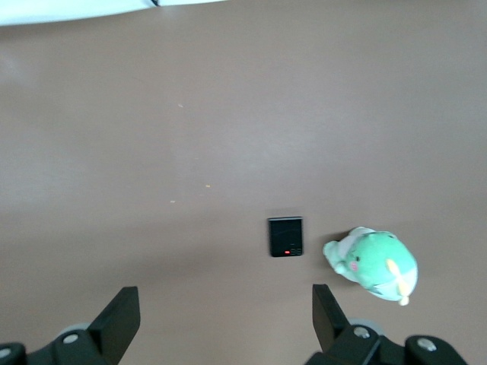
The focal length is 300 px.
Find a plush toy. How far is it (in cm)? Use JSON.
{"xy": [370, 258], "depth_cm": 46.8}
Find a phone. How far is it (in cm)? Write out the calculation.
Pixel: (284, 228)
Opposite edges: (284, 217), (286, 255)
Size in pixels = sqrt((286 - 284)^2 + (255 - 217)^2) = 38 px
True size ≈ 8.4 cm
Depth = focal length * true size / size in pixels = 300 * 8.4 / 38 = 66.3 cm
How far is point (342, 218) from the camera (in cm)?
63.0
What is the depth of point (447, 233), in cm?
63.6
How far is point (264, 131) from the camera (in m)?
0.62
